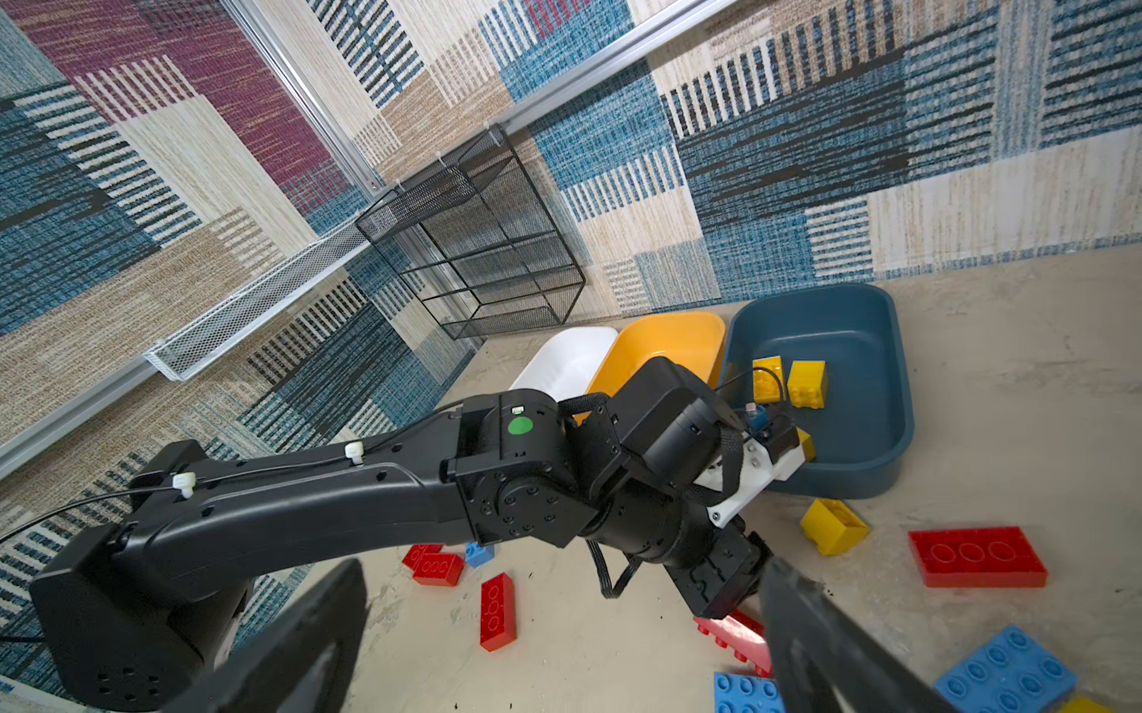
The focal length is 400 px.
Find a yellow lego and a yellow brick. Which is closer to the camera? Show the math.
Yellow lego: at (834, 528), depth ≈ 33.4 cm
Yellow brick: at (767, 390), depth ≈ 46.9 cm
Depths: 33.4 < 46.9
Closer to the camera: yellow lego
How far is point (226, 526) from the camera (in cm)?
20.6
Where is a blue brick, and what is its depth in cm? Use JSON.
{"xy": [1009, 677], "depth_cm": 24.1}
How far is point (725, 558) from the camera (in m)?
0.287
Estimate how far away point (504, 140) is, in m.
0.643
